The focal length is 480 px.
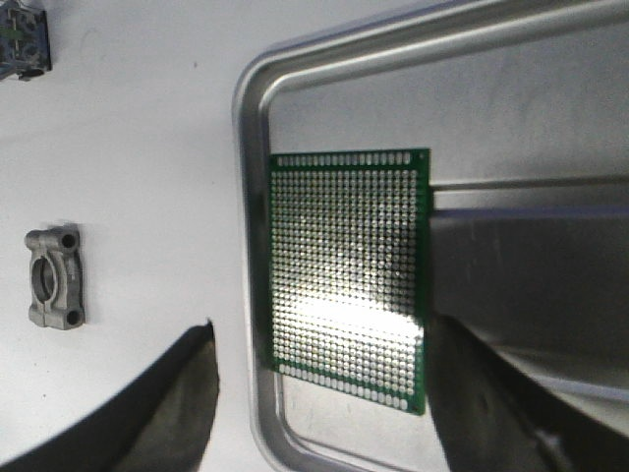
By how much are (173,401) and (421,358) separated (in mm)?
82

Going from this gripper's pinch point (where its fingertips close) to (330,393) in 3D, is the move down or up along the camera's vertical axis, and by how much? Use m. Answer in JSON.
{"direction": "down", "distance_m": 0.026}

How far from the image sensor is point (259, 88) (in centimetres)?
17.0

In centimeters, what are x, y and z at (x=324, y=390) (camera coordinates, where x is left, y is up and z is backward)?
(-0.5, -5.7, -16.8)

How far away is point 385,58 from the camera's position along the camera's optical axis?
0.475 feet

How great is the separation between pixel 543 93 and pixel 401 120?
0.038 m

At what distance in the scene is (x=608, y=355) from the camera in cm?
11.6

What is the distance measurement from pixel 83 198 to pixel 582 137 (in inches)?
9.02

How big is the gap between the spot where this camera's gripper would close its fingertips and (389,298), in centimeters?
4.0

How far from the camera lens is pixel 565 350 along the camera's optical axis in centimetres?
12.2

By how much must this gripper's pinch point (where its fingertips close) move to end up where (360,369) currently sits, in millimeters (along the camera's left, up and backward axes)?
(-13, -15, -41)

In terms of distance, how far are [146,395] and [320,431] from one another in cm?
10.3

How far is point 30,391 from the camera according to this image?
1.013ft

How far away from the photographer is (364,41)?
0.144 m

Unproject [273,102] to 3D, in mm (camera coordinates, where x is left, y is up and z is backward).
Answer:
(13, 43, -171)

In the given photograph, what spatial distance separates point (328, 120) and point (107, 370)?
0.183m

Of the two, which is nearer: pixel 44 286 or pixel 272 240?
pixel 272 240

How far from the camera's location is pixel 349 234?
15.6 centimetres

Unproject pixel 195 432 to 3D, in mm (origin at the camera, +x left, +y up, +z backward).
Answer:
(23, -42, -98)

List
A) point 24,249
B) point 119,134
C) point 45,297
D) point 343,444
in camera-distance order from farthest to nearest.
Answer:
point 24,249, point 45,297, point 119,134, point 343,444

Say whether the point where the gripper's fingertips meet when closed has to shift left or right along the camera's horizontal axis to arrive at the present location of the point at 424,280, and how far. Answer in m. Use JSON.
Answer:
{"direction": "right", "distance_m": 0.030}

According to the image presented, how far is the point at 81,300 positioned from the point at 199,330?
0.594 feet

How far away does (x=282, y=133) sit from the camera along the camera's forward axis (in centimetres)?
17.0

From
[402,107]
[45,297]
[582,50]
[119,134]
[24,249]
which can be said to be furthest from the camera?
[24,249]

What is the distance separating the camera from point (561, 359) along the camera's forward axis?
12.3cm

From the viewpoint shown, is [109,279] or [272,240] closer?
[272,240]

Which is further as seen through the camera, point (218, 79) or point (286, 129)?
point (218, 79)
